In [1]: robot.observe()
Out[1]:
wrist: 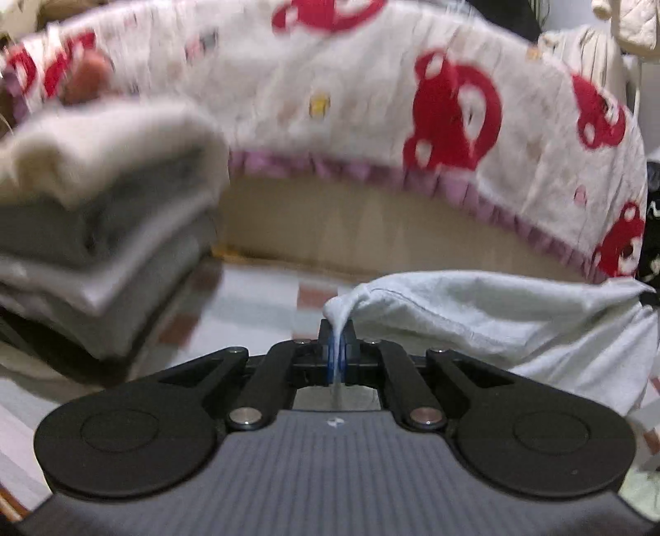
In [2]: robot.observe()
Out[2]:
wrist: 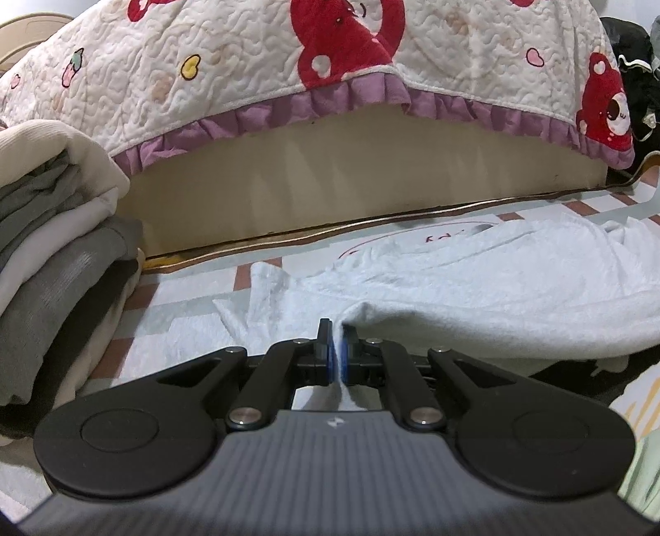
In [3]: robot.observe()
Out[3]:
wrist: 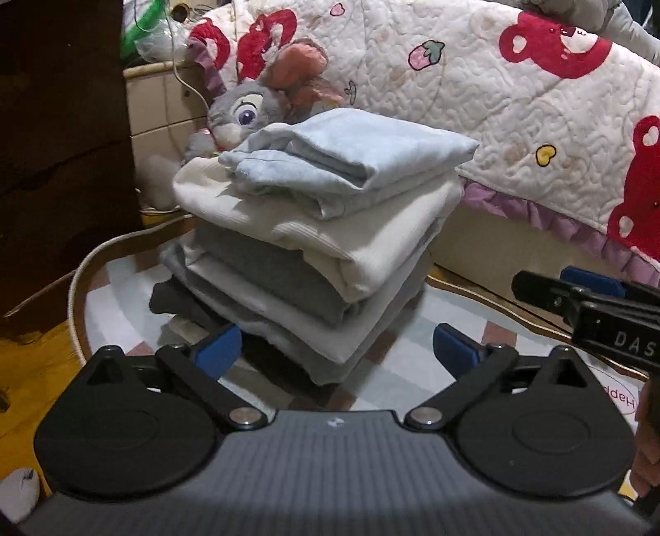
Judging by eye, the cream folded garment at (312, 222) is 23.6 centimetres from the camera.
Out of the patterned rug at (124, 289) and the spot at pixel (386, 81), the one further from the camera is the spot at pixel (386, 81).
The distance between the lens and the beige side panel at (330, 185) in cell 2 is 50.5 centimetres.
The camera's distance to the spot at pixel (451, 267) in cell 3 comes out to 63.2 centimetres.
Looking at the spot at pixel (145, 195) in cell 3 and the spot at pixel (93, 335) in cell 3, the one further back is the spot at pixel (145, 195) in cell 3.
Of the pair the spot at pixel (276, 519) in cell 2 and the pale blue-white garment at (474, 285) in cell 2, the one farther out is the pale blue-white garment at (474, 285) in cell 2.
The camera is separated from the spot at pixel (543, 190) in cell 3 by 43.0 centimetres.
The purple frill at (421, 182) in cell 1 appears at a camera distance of 53.2 centimetres.
